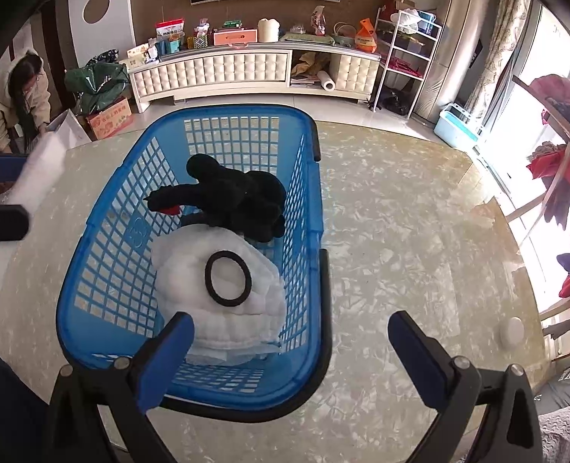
what is distance of the surface at x=435, y=147 to the camera
Roughly is fine. Tell me briefly.
Answer: The depth of the surface at x=435, y=147 is 444 mm.
distance from camera to the surface at x=93, y=270? Roughly is fine. Tell me briefly.
Answer: The range from the camera to the surface at x=93, y=270 is 131 mm.
Estimate how far from the lens the surface at x=367, y=236 is. Roughly is fine. Tell me briefly.
Answer: Relative to the camera, the surface at x=367, y=236 sits at a depth of 291 mm.
How far is the surface at x=308, y=98 from where the picture was taken? Roughly is fine. Tell me briefly.
Answer: The range from the camera to the surface at x=308, y=98 is 1407 mm.
